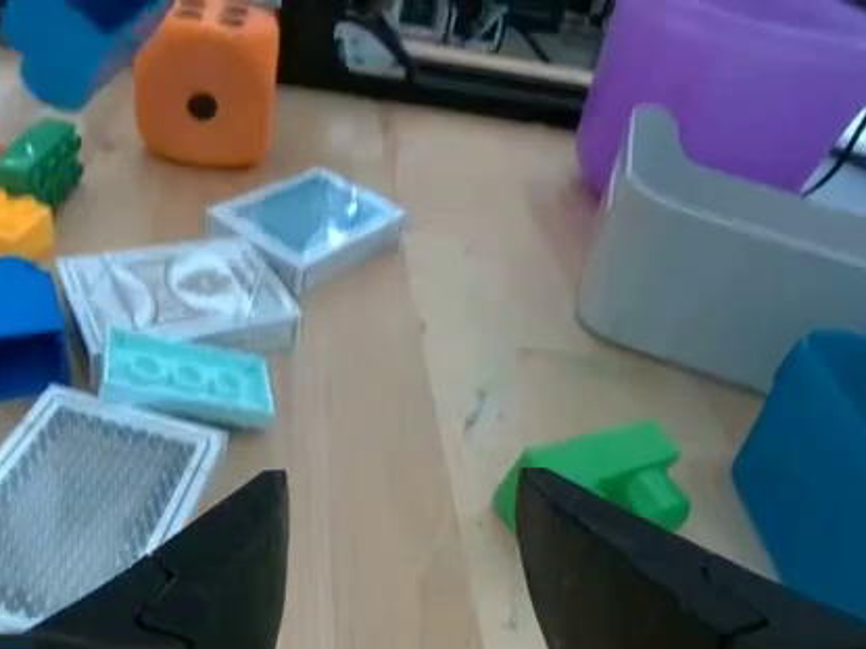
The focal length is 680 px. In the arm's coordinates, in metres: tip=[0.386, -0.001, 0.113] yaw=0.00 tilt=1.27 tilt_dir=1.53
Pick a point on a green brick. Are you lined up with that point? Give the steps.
Green brick: at (597, 470)
Where the gripper would land if lowered vertically: below the image
Offset right in the image ~ 0.093 m
Offset up in the image ~ 0.094 m
Image right, in the arm's axes = (cos(yaw), sin(yaw)) = (cos(0.00), sin(0.00)) = (1.000, 0.000)
Image up, in the arm's axes = (-sin(yaw), cos(yaw)) = (0.000, 1.000)
Move = offset right * image right + offset up * image up = 0.093 * (1.000, 0.000) + 0.094 * (0.000, 1.000) = (0.093, 0.094) m
Target = tip + move = (0.386, -0.001) + (0.093, 0.094) = (0.479, 0.093) m
Distance to move = sqrt(0.093**2 + 0.094**2) = 0.132 m
Lined up (within 0.02 m)? 0.132 >= 0.02, so no
